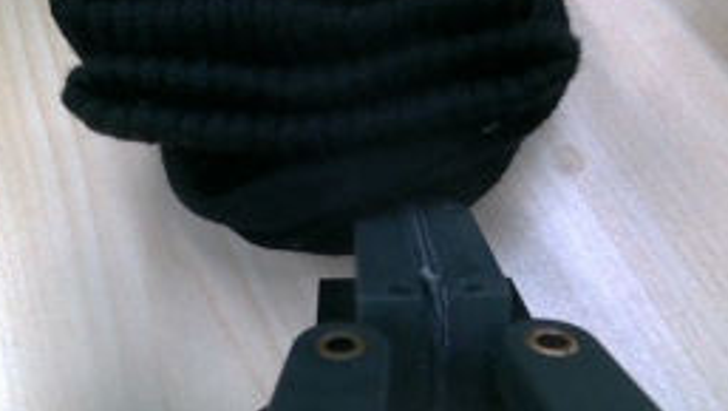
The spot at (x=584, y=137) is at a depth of 121 mm.
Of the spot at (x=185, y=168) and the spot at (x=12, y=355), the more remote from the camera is the spot at (x=12, y=355).
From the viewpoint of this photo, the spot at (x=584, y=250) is 113 mm away.
